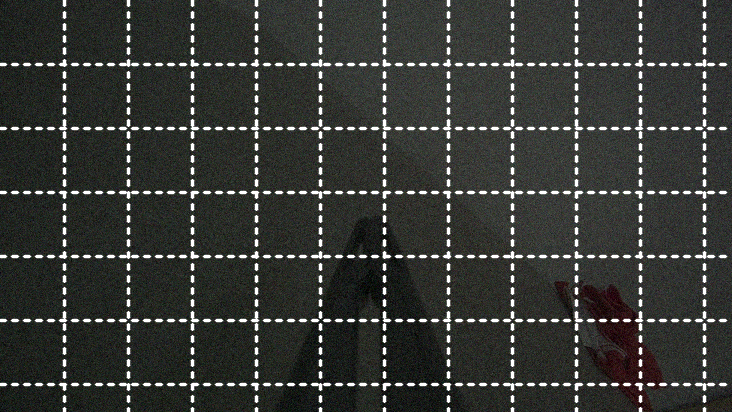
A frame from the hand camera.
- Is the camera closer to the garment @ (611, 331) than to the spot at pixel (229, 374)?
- no
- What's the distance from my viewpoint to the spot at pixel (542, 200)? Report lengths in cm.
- 61.0 cm
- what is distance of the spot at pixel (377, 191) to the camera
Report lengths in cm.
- 27.5 cm
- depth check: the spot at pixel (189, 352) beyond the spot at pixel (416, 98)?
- no
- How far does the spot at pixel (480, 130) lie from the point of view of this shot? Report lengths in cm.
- 55.4 cm
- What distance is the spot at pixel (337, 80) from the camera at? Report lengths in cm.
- 54.6 cm
